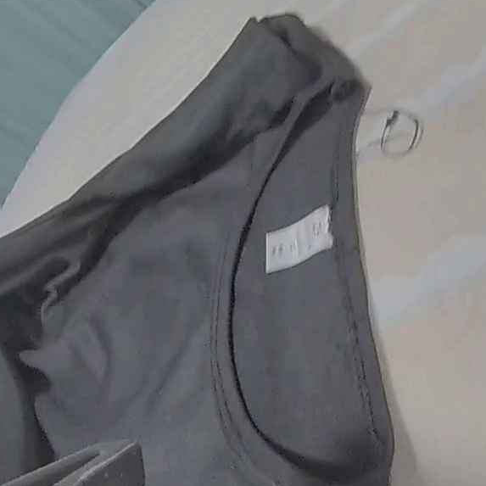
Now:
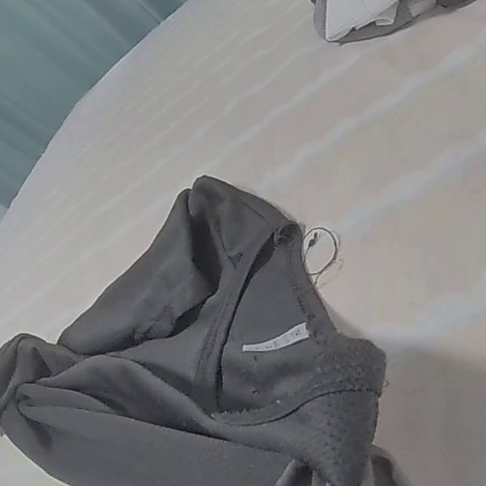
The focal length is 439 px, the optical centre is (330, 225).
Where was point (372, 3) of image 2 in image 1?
out of view
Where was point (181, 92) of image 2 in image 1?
[187, 45]
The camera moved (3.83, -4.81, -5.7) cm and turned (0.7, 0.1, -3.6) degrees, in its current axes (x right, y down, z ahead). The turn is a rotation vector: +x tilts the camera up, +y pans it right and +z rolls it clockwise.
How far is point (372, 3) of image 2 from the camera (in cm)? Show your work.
Same point in image 1: out of view, so can't triangulate
Estimated depth ≈ 30.4 cm
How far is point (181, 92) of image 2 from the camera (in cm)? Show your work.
Same point in image 1: (187, 45)
Lens distortion: too large to triangulate
Estimated depth ≈ 57.8 cm
